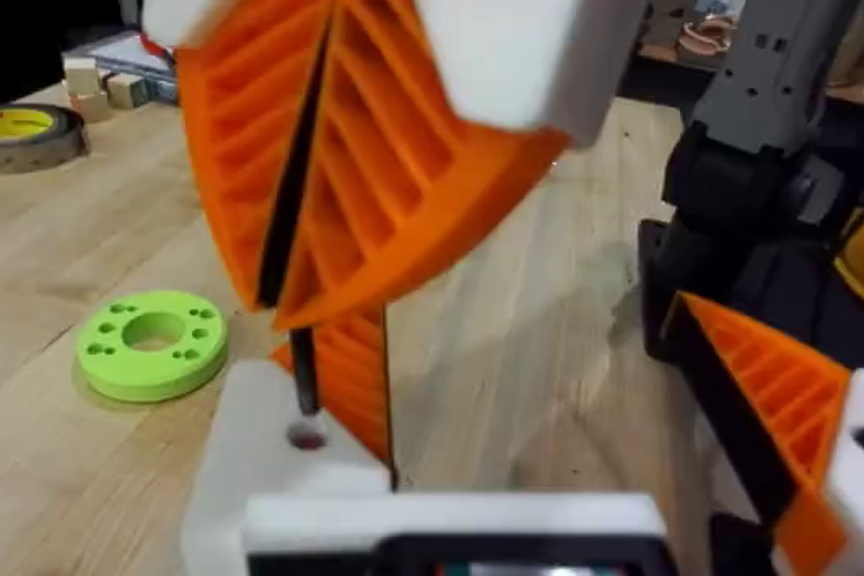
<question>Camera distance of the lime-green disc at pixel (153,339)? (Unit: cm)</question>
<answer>39.3 centimeters.</answer>
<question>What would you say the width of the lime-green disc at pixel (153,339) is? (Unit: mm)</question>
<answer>87 millimeters.</answer>
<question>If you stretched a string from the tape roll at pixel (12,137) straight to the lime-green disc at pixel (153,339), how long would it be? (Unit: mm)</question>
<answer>331 millimeters.</answer>
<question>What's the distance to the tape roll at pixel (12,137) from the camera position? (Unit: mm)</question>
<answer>575 millimeters.</answer>
